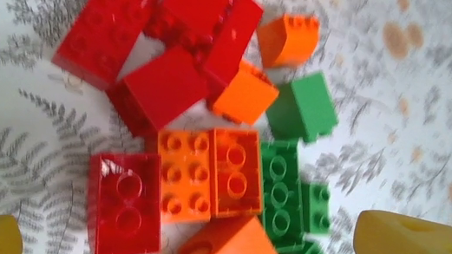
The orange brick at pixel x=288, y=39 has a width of 4.0 centimetres.
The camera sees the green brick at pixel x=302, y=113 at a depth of 21.2 centimetres.
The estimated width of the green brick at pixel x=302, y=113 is 4.4 centimetres.
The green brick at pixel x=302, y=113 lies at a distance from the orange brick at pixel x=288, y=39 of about 5.0 centimetres.
